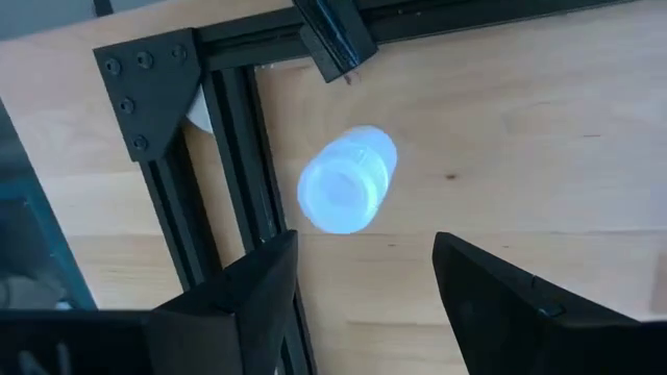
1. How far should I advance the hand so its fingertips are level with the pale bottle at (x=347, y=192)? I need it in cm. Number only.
2.5
